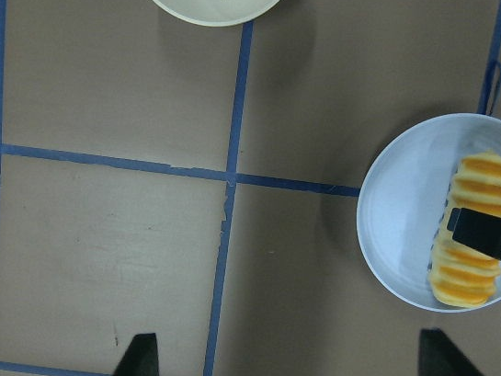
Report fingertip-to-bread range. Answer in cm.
Roughly 31.5 centimeters.

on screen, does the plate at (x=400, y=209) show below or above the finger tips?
Above.

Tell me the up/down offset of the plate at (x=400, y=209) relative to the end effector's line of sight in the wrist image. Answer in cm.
0.3 centimeters up.

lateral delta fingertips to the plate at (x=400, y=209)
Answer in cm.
13.9 centimeters to the right.

